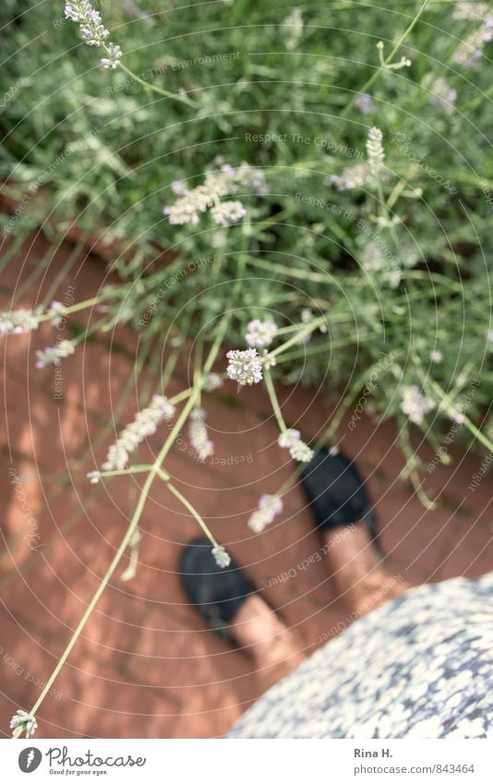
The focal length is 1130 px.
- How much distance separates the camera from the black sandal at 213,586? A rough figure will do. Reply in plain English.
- Seen from the camera, the black sandal at 213,586 lies at a depth of 1.7m.
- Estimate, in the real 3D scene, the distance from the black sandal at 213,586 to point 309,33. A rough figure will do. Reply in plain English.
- Measured point to point, the black sandal at 213,586 and point 309,33 are 0.8m apart.
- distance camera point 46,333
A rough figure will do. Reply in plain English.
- In this image, the depth of point 46,333 is roughly 1.7m.
